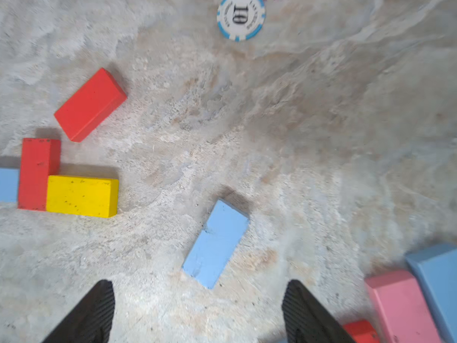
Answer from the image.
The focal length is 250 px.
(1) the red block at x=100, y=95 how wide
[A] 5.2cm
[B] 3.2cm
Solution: B
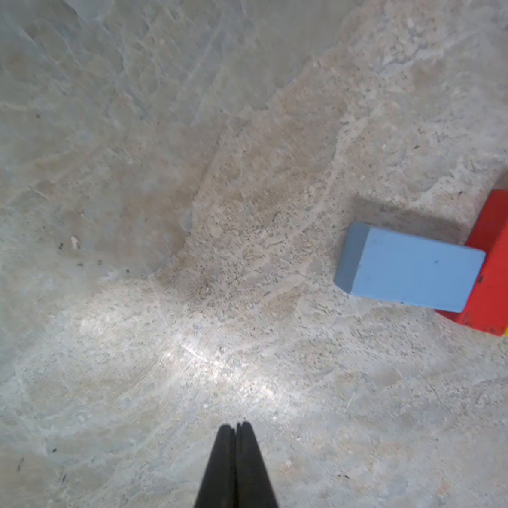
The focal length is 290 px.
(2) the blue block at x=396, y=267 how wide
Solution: 2.8cm
